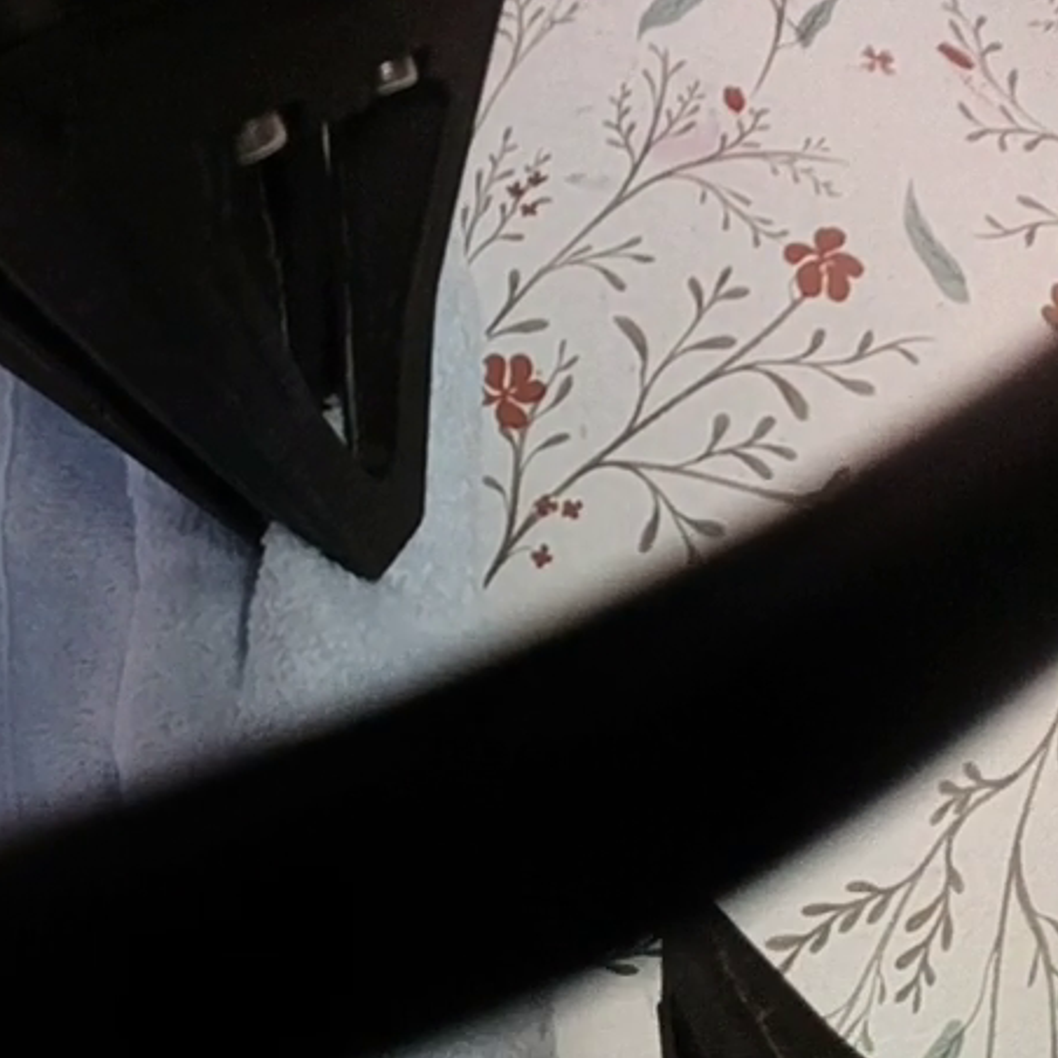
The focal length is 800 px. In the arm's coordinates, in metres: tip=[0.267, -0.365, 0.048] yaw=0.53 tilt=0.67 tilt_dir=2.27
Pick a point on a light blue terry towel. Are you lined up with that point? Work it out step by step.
Light blue terry towel: at (129, 644)
Where the gripper would land, going straight down: (494, 871)
Gap right in the picture ≈ -0.069 m
Gap up in the picture ≈ 0.040 m
Picture right, in the arm's axes = (cos(yaw), sin(yaw)) = (cos(0.53), sin(0.53)) = (0.863, 0.506)
Picture up, in the arm's axes = (-sin(yaw), cos(yaw)) = (-0.506, 0.863)
Move = gap right × picture right + gap up × picture up = -0.069 × (0.863, 0.506) + 0.040 × (-0.506, 0.863) = (-0.080, 0.000) m
Goal = tip + move = (0.267, -0.365) + (-0.080, 0.000) = (0.187, -0.365) m
Length of the move = √((-0.080)² + 0.000²) = 0.080 m
Lined up (within 0.02 m)? 0.080 ≥ 0.02, so no
